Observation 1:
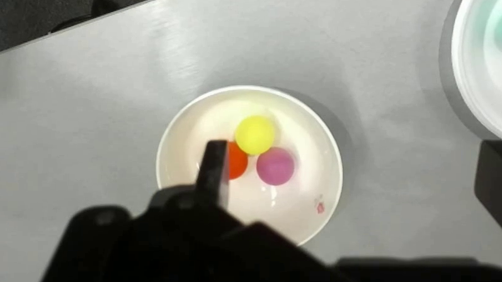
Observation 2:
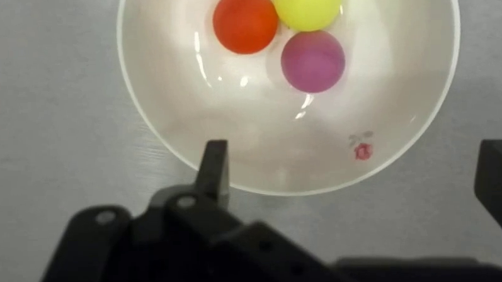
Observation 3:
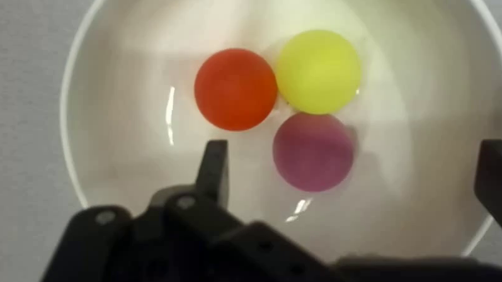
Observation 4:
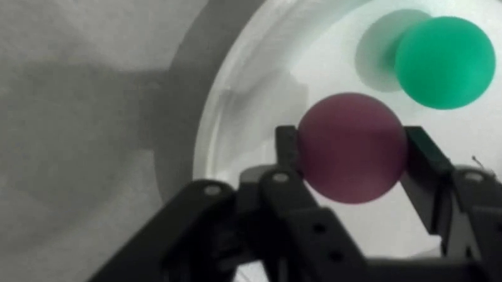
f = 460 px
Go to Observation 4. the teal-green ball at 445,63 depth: 180 mm.
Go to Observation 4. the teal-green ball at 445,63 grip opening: 39 mm.
